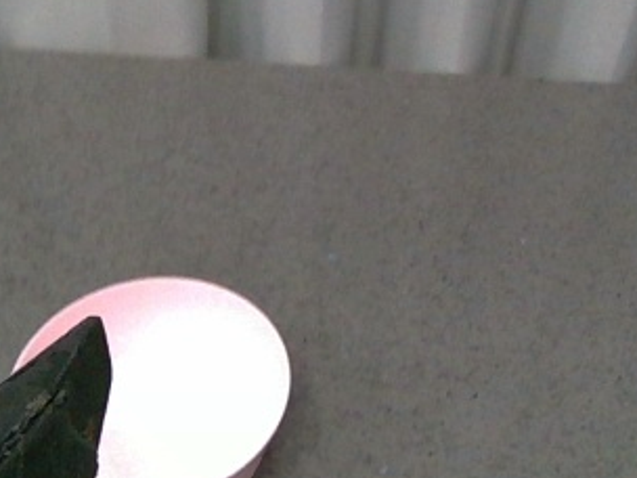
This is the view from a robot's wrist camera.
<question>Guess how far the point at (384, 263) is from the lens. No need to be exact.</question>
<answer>50cm</answer>
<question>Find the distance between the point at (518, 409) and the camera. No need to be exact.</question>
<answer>43cm</answer>
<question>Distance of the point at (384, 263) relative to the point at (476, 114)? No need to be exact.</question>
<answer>18cm</answer>
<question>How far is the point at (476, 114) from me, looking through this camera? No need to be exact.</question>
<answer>62cm</answer>
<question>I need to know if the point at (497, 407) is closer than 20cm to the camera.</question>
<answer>no</answer>
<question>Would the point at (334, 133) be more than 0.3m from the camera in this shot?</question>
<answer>yes</answer>
